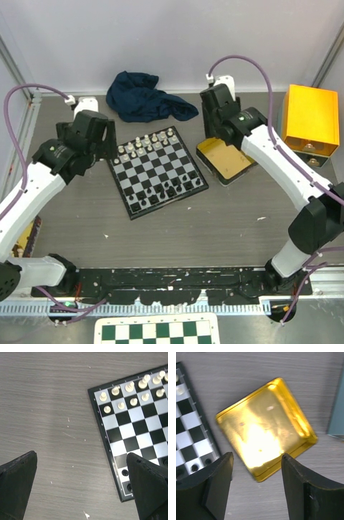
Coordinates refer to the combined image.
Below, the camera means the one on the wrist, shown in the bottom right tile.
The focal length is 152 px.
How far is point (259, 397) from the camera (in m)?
0.363
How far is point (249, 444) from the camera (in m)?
0.362
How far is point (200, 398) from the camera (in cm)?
34.4
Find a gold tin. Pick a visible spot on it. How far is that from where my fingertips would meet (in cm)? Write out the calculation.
Where the fingertips would meet: at (256, 456), depth ≈ 14.9 cm
Gold tin: at (267, 427), depth ≈ 36.9 cm
Forward = object depth − fingertip depth = 36.9 − 14.9 = 22.0 cm
Right of the fingertips ≈ 2.2 cm
Down from the fingertips ≈ -4.3 cm
Straight-line distance = √(forward² + right² + down²) = √(22.0² + 2.2² + (-4.3)²) = 22.5 cm
